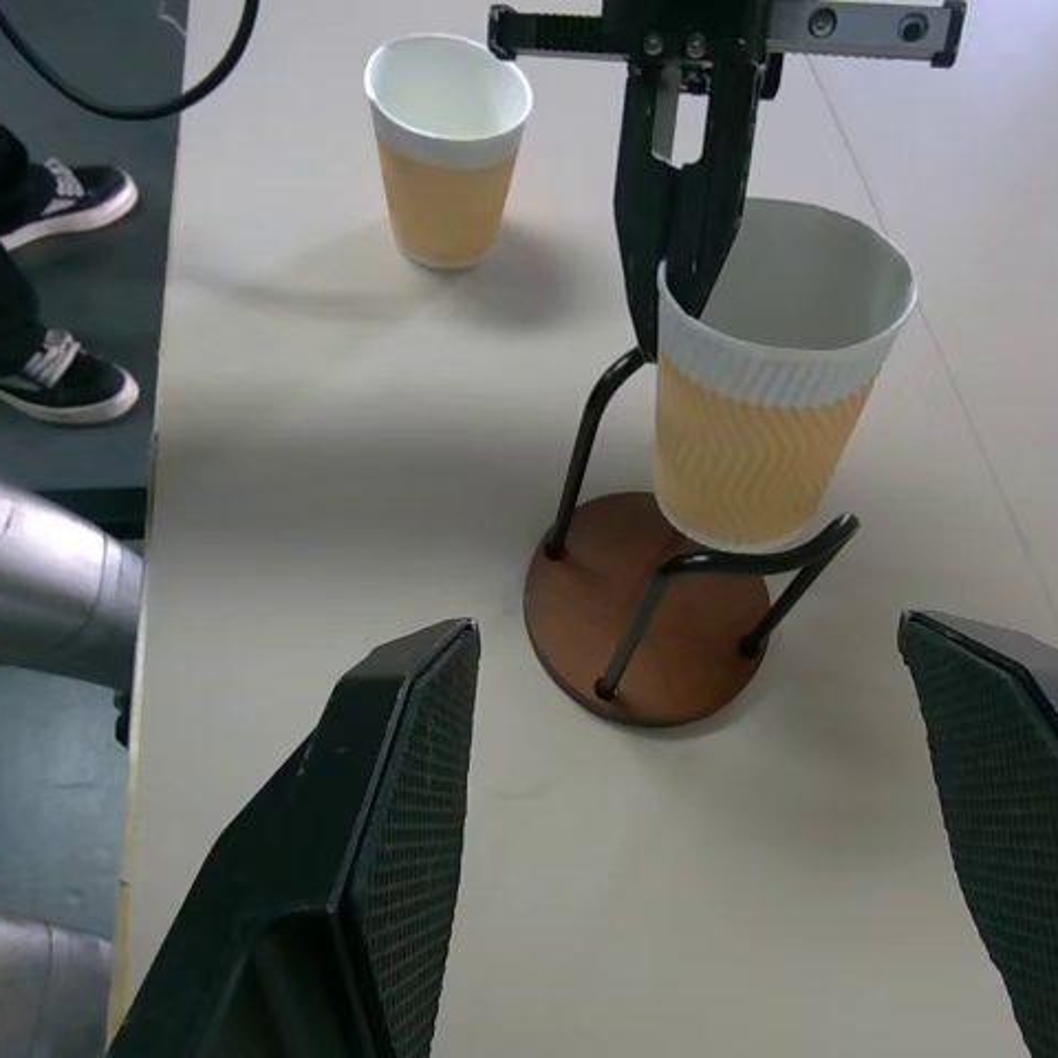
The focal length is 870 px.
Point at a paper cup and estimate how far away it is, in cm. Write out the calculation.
Location: (448, 104)
Endpoints: (381, 162), (520, 136)
Size in the image = sqrt((520 - 381)^2 + (162 - 136)^2) = 141 px
Physical size ≈ 6.4 cm
Depth = focal length * physical size / size in the image = 870 * 6.4 / 141 = 39.5 cm
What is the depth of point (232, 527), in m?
0.352
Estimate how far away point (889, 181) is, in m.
0.543
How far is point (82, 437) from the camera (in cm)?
119.6
